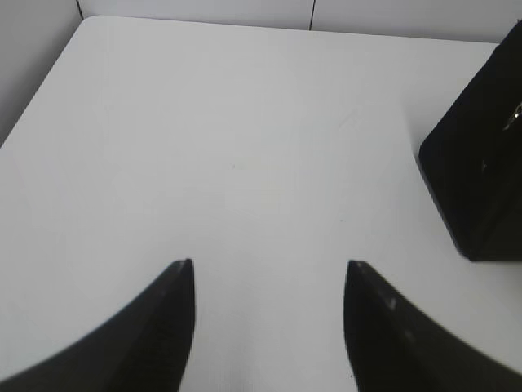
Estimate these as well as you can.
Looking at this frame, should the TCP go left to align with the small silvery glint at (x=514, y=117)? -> no
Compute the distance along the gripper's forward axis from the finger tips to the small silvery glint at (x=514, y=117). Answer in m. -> 0.219 meters
